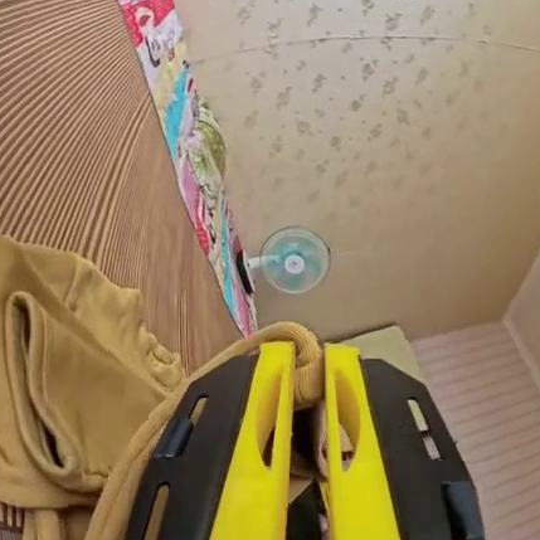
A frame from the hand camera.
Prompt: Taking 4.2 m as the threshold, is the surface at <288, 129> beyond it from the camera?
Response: no

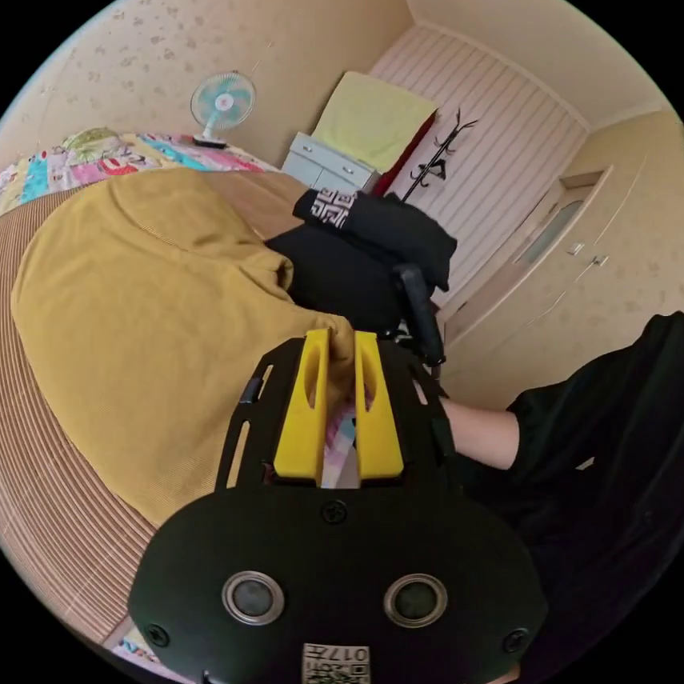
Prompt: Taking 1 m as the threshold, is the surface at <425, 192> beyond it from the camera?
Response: yes

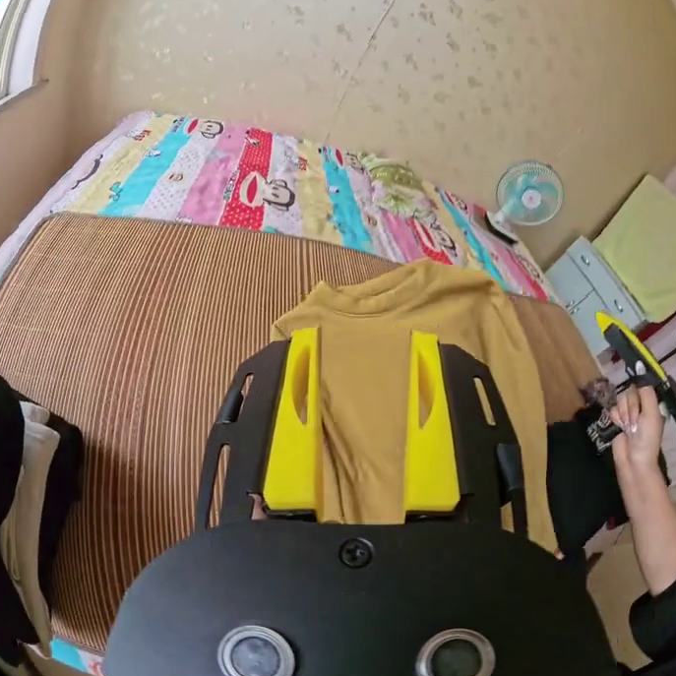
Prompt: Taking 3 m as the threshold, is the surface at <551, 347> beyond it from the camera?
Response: no

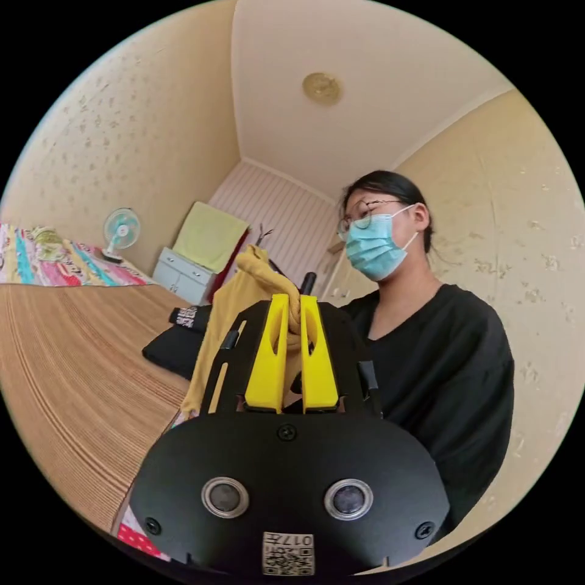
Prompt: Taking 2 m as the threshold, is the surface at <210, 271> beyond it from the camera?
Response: yes

